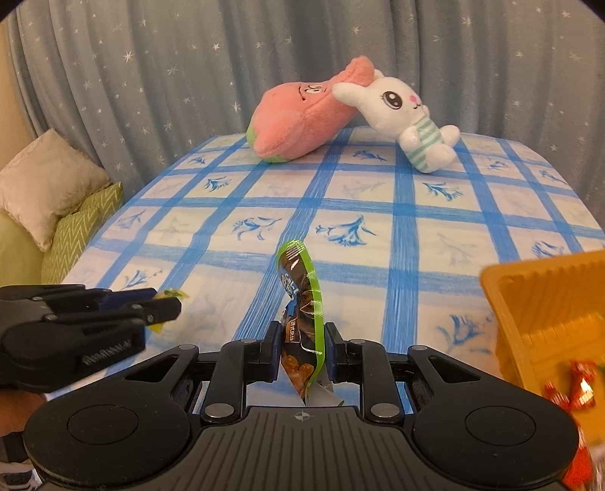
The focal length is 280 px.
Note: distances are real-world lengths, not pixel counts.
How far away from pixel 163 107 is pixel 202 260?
670mm

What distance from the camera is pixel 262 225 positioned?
33.7 cm

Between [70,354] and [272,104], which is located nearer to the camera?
[70,354]

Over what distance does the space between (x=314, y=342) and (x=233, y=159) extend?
48.6 cm

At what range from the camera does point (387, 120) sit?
0.329 m

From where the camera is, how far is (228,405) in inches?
2.31

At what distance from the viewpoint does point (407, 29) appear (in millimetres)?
403

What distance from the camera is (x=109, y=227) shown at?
0.408 metres

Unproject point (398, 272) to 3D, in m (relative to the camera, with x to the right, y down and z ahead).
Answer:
(0.091, 0.010, 0.255)

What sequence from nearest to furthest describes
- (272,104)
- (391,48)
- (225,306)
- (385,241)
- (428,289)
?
1. (428,289)
2. (225,306)
3. (385,241)
4. (272,104)
5. (391,48)

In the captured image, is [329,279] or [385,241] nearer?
[329,279]

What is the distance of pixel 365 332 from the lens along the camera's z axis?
21.7 centimetres

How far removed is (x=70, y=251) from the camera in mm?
654

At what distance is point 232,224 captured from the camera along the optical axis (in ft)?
1.152

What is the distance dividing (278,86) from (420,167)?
265 millimetres

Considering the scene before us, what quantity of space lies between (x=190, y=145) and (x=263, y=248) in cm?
65.8

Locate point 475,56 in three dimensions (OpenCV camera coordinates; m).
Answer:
(0.350, -0.413, 0.374)

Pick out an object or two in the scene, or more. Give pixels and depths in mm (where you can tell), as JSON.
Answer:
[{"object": "orange tray", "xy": [537, 302], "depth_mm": 162}, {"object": "beige pillow", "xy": [45, 181]}, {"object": "green zigzag cushion", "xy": [83, 223], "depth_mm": 668}, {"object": "yellow candy packet", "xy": [170, 295]}, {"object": "snack bag", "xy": [303, 302], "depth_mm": 139}, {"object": "bunny", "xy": [405, 113], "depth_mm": 326}]
